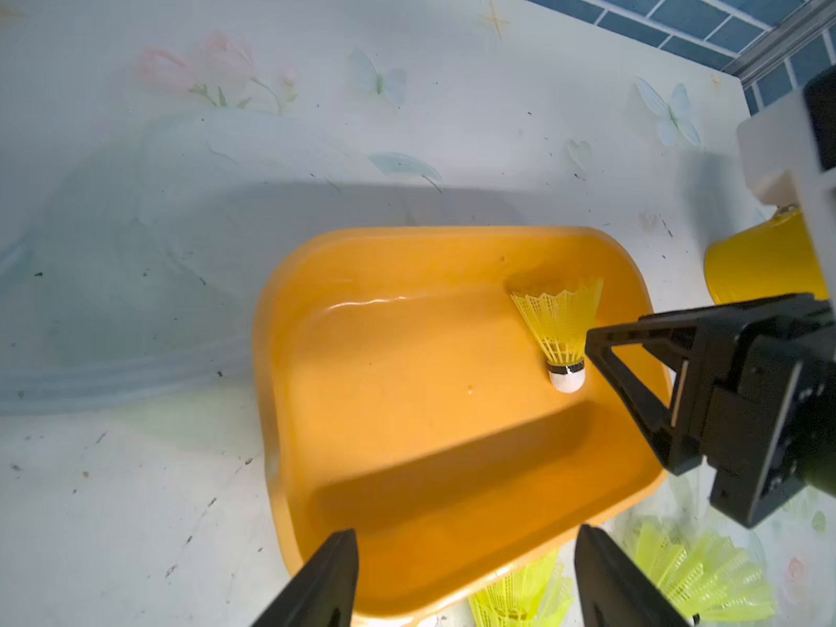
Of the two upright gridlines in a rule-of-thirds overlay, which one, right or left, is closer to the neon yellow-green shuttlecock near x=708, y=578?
right
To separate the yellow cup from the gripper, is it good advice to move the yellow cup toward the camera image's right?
yes
